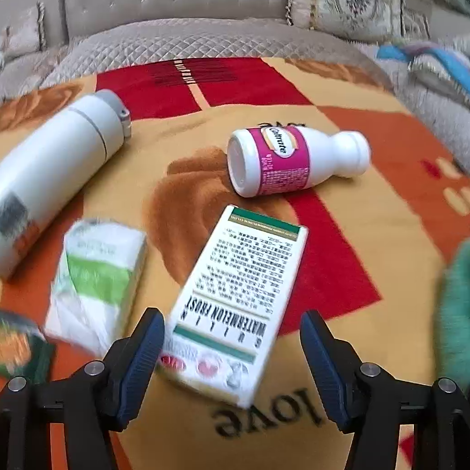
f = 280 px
Q: Quick one: is the white carton at x=235, y=301 under 0.8 inches wide?
A: No
Q: What distance separates the white carton at x=235, y=301 from the patterned blanket at x=371, y=233 (inches)?
A: 5.0 inches
